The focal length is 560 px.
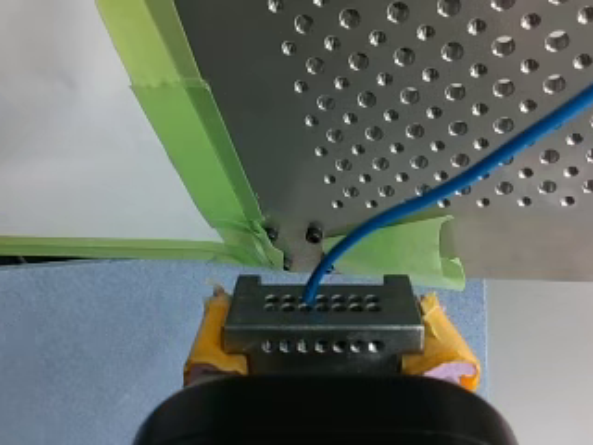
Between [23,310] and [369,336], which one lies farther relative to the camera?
[23,310]

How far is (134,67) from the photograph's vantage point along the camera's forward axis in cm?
29.0

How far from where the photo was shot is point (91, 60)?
11.55 inches

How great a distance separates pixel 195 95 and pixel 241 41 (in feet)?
0.149

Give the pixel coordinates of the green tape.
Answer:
[184,139]

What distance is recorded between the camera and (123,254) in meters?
0.438

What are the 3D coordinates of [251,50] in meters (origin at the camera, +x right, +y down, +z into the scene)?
(-0.021, -0.080, 0.264)

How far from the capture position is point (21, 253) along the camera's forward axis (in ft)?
1.554

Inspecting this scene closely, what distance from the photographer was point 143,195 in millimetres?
371

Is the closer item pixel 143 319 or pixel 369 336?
pixel 369 336

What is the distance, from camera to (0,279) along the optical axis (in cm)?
47.8

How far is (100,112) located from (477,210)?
0.713 feet

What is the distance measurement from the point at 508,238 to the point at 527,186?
0.140ft

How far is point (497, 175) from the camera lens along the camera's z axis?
0.931 ft

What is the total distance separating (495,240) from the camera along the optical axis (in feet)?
1.051

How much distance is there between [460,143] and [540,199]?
0.182ft

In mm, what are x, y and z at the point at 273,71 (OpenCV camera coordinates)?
(-11, -72, 269)

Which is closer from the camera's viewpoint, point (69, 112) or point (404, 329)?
point (404, 329)
